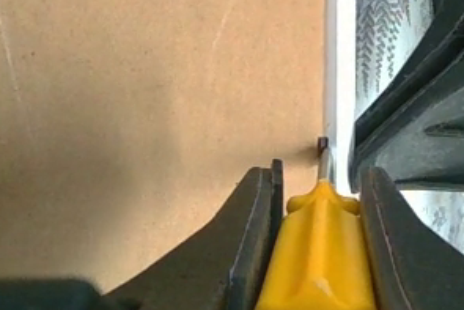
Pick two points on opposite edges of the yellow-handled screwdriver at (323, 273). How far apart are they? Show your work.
Physical span ≈ 1.4 cm
Endpoints: (268, 273), (368, 273)
Span in the image = 368 - 268 = 100 px
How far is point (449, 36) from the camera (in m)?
0.28
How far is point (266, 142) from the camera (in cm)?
20.2
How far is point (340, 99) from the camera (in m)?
0.25
